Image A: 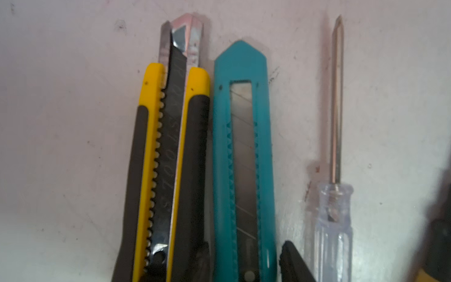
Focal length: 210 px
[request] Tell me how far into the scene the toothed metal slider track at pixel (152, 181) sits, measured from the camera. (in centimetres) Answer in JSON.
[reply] {"estimate_cm": 9.4}
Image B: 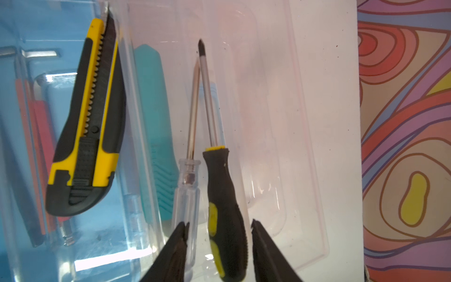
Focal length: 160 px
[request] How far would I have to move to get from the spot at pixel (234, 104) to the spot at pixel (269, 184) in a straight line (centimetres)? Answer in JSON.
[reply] {"estimate_cm": 13.4}
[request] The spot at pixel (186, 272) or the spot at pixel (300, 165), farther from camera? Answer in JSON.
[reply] {"estimate": "spot at pixel (300, 165)"}
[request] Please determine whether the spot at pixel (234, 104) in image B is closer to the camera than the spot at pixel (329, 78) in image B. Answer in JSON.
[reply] {"estimate": true}
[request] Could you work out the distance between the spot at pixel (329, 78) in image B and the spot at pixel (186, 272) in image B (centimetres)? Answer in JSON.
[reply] {"estimate_cm": 36.8}
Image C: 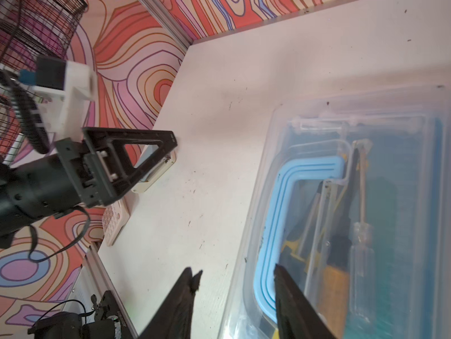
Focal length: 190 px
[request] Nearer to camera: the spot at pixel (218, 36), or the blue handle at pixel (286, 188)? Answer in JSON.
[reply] {"estimate": "blue handle at pixel (286, 188)"}
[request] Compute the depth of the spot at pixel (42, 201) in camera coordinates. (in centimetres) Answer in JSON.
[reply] {"estimate_cm": 19.6}
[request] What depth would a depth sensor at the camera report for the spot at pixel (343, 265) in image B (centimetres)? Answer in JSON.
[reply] {"estimate_cm": 29.3}
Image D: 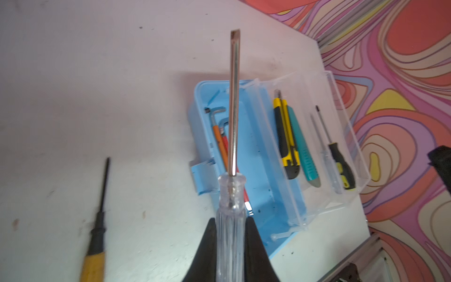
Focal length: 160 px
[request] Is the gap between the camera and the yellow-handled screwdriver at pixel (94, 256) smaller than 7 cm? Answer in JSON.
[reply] {"estimate": false}
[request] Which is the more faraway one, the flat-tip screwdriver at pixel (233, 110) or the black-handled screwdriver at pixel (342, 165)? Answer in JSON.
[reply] {"estimate": "black-handled screwdriver"}
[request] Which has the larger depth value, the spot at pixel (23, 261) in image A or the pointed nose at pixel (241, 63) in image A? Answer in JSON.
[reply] {"estimate": "spot at pixel (23, 261) in image A"}
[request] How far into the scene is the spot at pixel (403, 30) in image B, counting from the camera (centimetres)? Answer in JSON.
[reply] {"estimate_cm": 31.6}
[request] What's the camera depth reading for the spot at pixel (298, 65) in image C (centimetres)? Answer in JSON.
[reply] {"estimate_cm": 35.9}
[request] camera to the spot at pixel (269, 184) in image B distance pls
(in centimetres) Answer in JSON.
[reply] {"estimate_cm": 25.8}
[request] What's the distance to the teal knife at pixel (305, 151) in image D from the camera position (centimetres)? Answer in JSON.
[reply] {"estimate_cm": 30.0}
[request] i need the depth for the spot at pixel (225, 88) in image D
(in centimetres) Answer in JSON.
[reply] {"estimate_cm": 27.7}
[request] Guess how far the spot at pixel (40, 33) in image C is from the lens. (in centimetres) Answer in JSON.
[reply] {"estimate_cm": 41.9}
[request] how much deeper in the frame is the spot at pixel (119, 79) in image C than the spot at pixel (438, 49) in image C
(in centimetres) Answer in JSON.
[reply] {"estimate_cm": 36.1}
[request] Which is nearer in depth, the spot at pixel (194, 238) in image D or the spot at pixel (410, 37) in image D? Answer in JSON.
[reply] {"estimate": "spot at pixel (194, 238) in image D"}
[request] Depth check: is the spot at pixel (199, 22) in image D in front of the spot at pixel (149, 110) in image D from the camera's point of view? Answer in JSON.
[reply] {"estimate": false}
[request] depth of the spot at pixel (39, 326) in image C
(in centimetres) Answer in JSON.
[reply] {"estimate_cm": 34.1}
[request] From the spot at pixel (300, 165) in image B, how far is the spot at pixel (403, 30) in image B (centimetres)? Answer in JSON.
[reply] {"estimate_cm": 33.8}
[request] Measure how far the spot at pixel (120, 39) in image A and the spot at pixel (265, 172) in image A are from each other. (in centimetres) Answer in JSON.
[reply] {"estimate_cm": 9.2}
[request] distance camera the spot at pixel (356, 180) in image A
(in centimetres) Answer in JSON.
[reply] {"estimate_cm": 9.7}
